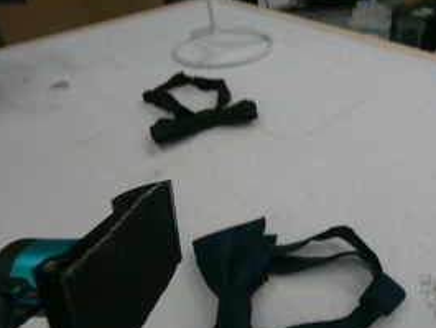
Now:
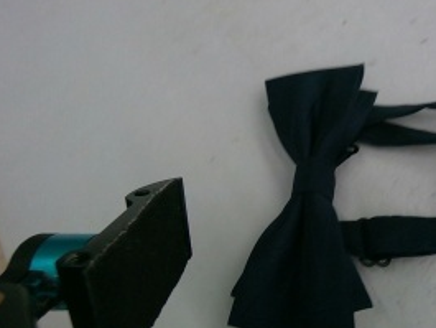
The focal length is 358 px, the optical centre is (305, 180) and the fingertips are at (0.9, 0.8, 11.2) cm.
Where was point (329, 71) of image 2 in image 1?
[240, 227]
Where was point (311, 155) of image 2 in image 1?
[230, 287]
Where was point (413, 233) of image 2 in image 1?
out of view
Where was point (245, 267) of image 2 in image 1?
out of view
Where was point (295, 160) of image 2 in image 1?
[218, 294]
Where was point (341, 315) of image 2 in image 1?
out of view
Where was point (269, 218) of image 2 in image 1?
out of view
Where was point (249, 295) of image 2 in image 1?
out of view
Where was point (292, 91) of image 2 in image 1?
[213, 245]
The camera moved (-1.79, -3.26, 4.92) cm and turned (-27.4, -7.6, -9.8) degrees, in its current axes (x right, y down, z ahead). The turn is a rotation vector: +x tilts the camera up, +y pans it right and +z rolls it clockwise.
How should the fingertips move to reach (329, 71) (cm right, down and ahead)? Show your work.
Match in image 1: (240, 227)
Lens distortion: small
Without the rotation = (240, 227) rotated by (27.4, 7.6, 9.8) degrees = (294, 43)
Parallax in x = 294 - 329 = -35 px
Pixels from centre = 294 - 305 = -11 px
Depth = (focal length * move right - pixels from centre * move ahead) / parallax = (358 * (-1.79) - (-11) * 4.92) / (-35) = (-640.82 - (-54.12)) / (-35) = -586.7 / (-35) = 16.8 cm
Right of the camera = (x - centre x) * depth / focal length = (329 - 305) * 16.8 / 358 = 1.1 cm
Down from the camera = (y - centre y) * depth / focal length = (71 - 180) * 16.8 / 358 = -5.1 cm
From the fingertips = (right, down, depth) - fingertips = (1.1, -5.1, 16.8) - (0.9, 0.8, 11.2) = (0.2, -5.9, 5.6) cm
If I closed now, would that point be between the fingertips? no
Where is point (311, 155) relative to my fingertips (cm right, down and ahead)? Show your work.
Match in image 1: (230, 287)
Lens distortion: small
Without the rotation = (230, 287) rotated by (27.4, 7.6, 9.8) degrees = (278, 102)
Parallax in y = 102 - 155 = -53 px
Pixels from centre = 102 - 180 = -78 px
Depth = (focal length * move down - pixels from centre * move ahead) / parallax = (358 * (-3.26) - (-78) * 4.92) / (-53) = (-1167.08 - (-383.76)) / (-53) = -783.32 / (-53) = 14.8 cm
Right of the camera = (x - centre x) * depth / focal length = (311 - 305) * 14.8 / 358 = 0.2 cm
Down from the camera = (y - centre y) * depth / focal length = (155 - 180) * 14.8 / 358 = -1.0 cm
From the fingertips = (right, down, depth) - fingertips = (0.2, -1.0, 14.8) - (0.9, 0.8, 11.2) = (-0.7, -1.8, 3.6) cm
If I closed now, would that point be between the fingertips? no
